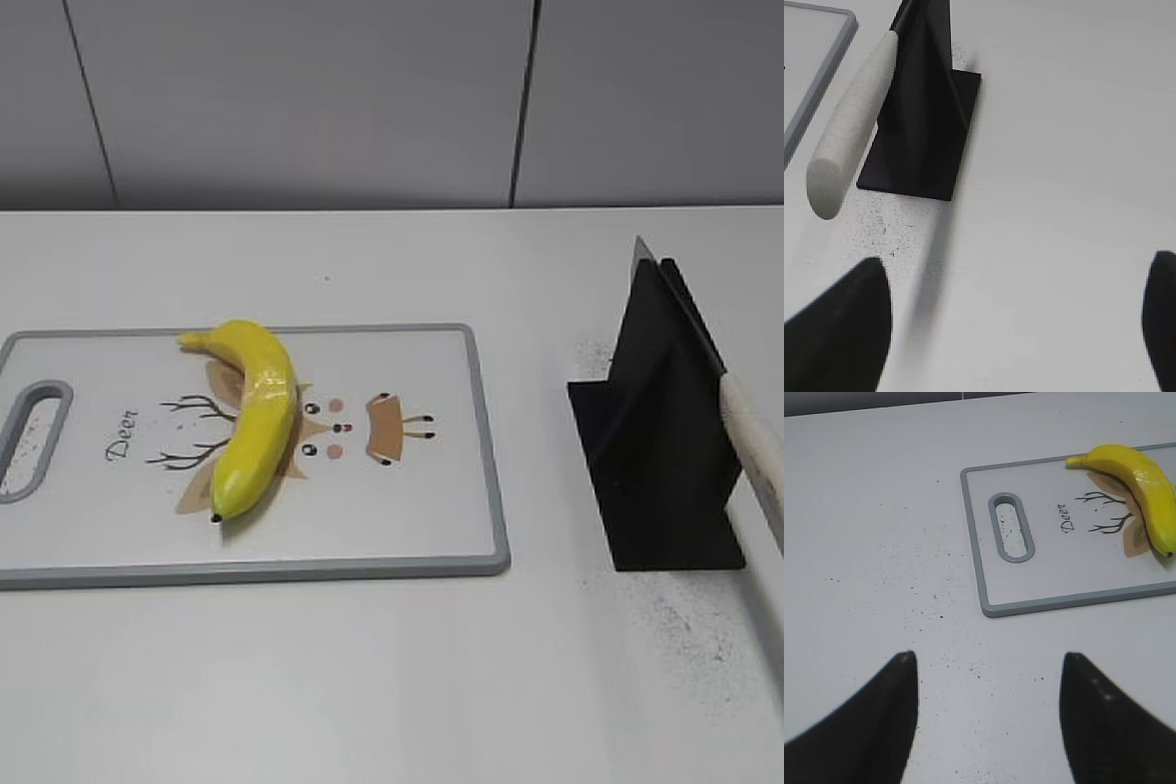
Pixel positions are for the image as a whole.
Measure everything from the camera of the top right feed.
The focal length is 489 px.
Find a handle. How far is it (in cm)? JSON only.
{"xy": [853, 121], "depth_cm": 25.6}
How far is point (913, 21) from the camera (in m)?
0.340
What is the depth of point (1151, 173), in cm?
44.4
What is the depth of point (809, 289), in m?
0.352
